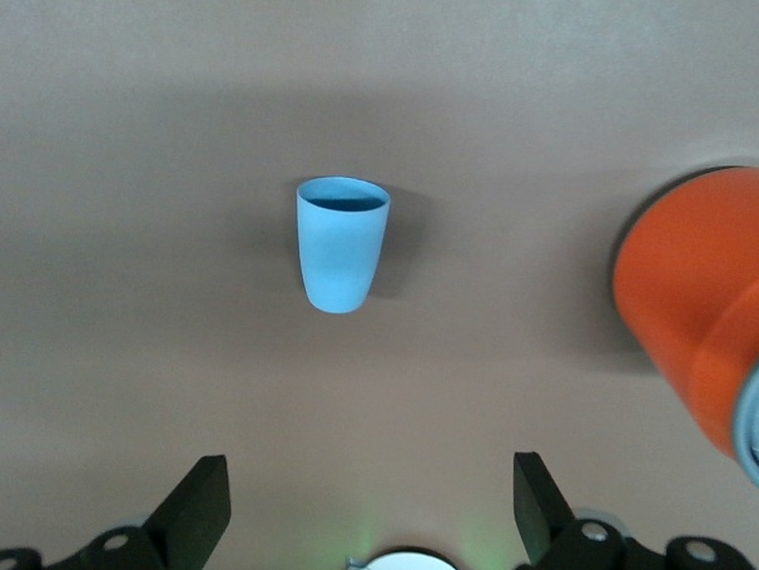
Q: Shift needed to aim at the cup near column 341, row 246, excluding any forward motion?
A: Needs 1.5 inches left and 2.5 inches up to point at the cup near column 341, row 246.
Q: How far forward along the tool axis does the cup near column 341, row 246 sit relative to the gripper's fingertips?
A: Roughly 9.5 inches ahead of the tips.
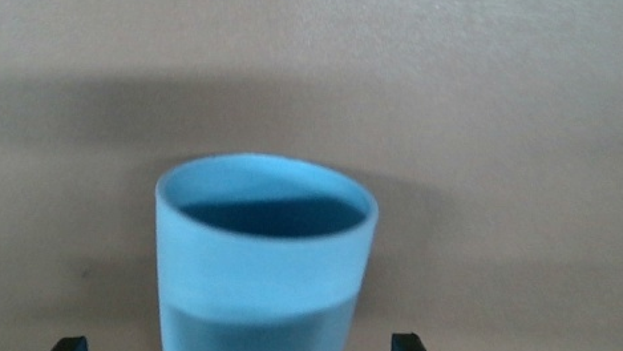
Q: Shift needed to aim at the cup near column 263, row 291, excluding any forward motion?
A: Needs 0.3 inches right and 0.8 inches up to point at the cup near column 263, row 291.
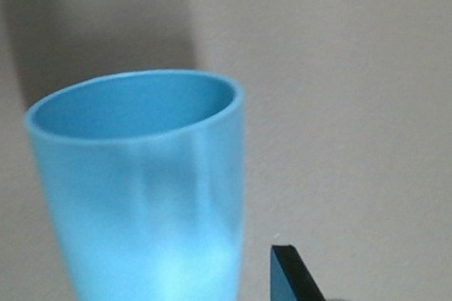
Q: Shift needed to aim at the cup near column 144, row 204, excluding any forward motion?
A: Needs 0.2 inches right and 1.0 inches up to point at the cup near column 144, row 204.
